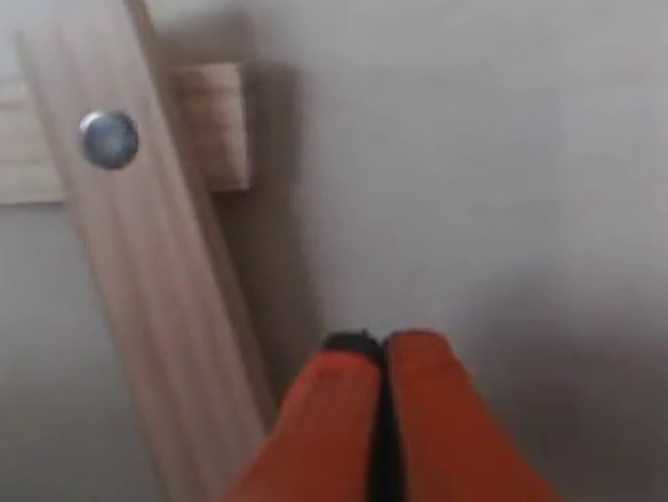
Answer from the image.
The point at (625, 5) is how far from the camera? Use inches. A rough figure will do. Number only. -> 5
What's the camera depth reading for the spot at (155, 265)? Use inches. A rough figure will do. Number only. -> 5
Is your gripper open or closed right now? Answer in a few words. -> Closed, or very nearly so.
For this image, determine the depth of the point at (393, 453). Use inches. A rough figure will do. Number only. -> 4
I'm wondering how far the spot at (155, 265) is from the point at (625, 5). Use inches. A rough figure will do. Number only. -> 3
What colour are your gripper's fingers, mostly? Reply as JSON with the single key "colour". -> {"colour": "orange-red"}
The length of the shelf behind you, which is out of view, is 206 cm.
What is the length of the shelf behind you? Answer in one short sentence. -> The shelf behind you is 206 cm long.
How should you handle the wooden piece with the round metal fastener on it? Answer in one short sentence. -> Grip it gently across its narrow width, and go slowly in case the joined piece moves too.
